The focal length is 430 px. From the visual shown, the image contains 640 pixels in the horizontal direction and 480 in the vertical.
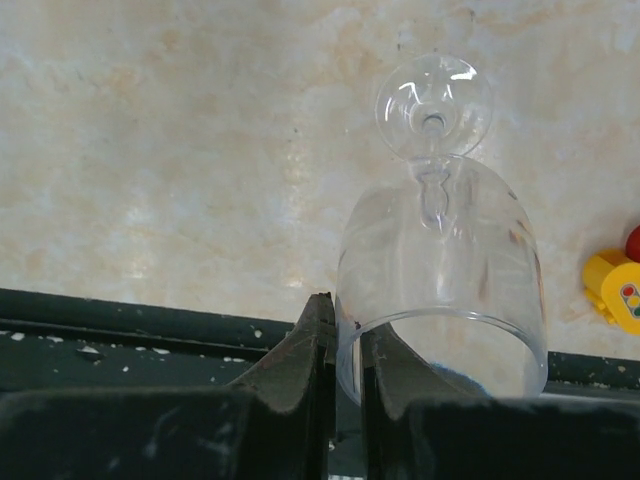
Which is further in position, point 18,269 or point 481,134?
point 18,269

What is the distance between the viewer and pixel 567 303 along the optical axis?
336 millimetres

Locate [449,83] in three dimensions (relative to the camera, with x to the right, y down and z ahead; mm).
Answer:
(91, -109, 295)

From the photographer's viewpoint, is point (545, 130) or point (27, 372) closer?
point (545, 130)

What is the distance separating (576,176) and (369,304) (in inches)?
10.38

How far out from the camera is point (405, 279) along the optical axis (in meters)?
0.12

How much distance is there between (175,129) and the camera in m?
0.33

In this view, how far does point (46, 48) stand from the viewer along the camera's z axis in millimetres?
321

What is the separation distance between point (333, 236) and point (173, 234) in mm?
128

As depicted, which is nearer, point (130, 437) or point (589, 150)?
point (130, 437)

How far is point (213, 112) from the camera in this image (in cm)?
32.2

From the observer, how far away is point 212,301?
370 millimetres

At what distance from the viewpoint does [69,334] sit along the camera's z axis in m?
0.40

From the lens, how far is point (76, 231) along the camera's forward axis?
0.36m

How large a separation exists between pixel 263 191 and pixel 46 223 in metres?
0.18

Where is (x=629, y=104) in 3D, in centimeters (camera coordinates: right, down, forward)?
(21.9, -9.6, 28.5)

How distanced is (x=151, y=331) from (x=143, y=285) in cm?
4.3

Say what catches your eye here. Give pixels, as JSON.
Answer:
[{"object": "wine glass", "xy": [441, 260]}]
